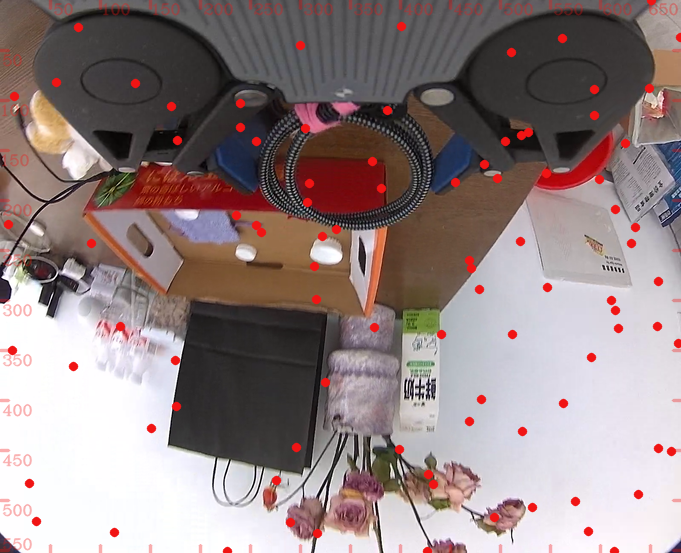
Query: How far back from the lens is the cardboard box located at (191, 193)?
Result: 0.253 metres.
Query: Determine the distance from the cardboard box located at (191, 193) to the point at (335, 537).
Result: approx 0.637 metres
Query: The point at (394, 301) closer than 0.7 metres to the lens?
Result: yes
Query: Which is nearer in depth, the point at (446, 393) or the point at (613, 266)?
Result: The point at (446, 393), I think.
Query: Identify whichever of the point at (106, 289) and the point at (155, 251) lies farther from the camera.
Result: My answer is the point at (106, 289).
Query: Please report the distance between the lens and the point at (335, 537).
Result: 0.455 metres, roughly.
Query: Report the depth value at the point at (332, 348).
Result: I'd estimate 0.596 metres.
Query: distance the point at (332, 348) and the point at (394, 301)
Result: Roughly 0.151 metres in a straight line.
